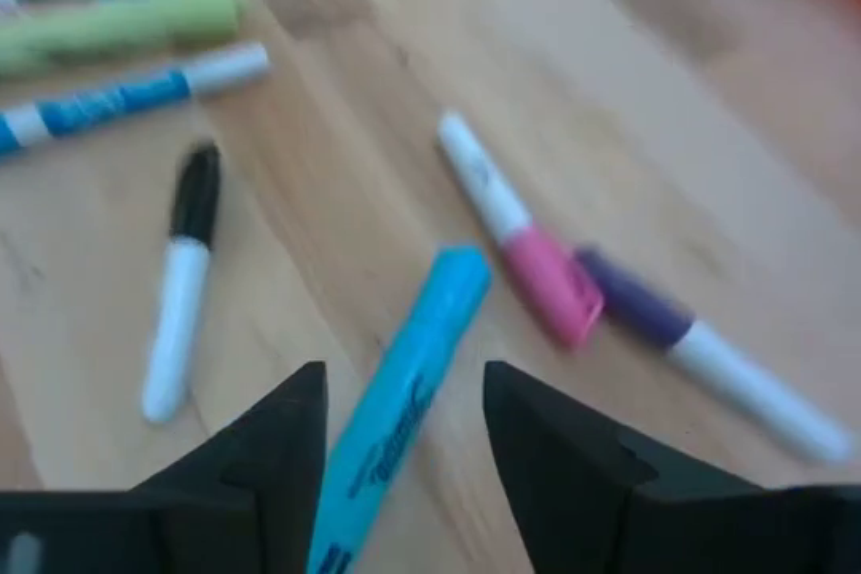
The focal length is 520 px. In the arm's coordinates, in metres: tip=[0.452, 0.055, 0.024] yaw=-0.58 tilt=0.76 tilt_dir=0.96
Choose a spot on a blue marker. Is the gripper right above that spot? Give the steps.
Blue marker: pixel (365, 456)
Where the gripper would land: (393, 398)
Offset right in the image ≈ -0.007 m
Offset up in the image ≈ -0.014 m
Image right, in the arm's axes = (cos(yaw), sin(yaw)) = (cos(-0.58), sin(-0.58)) = (0.836, -0.548)
Image up, in the arm's axes = (-sin(yaw), cos(yaw)) = (0.548, 0.836)
Move = offset right · image right + offset up · image up = -0.007 · (0.836, -0.548) + (-0.014) · (0.548, 0.836) = (-0.014, -0.008) m
Goal = tip + move = (0.452, 0.055) + (-0.014, -0.008) = (0.438, 0.047) m
Distance to move = √((-0.014)² + (-0.008)²) = 0.016 m
Lined up (within 0.02 m)? 0.016 < 0.02, so yes
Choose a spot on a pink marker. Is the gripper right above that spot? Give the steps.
Pink marker: pixel (557, 287)
Where the gripper would land: (393, 398)
Offset right in the image ≈ 0.048 m
Offset up in the image ≈ 0.034 m
Image right, in the arm's axes = (cos(yaw), sin(yaw)) = (cos(-0.58), sin(-0.58)) = (0.836, -0.548)
Image up, in the arm's axes = (-sin(yaw), cos(yaw)) = (0.548, 0.836)
Move = offset right · image right + offset up · image up = 0.048 · (0.836, -0.548) + 0.034 · (0.548, 0.836) = (0.059, 0.002) m
Goal = tip + move = (0.452, 0.055) + (0.059, 0.002) = (0.511, 0.057) m
Distance to move = √(0.059² + 0.002²) = 0.059 m
Lined up (within 0.02 m)? 0.059 ≥ 0.02, so no
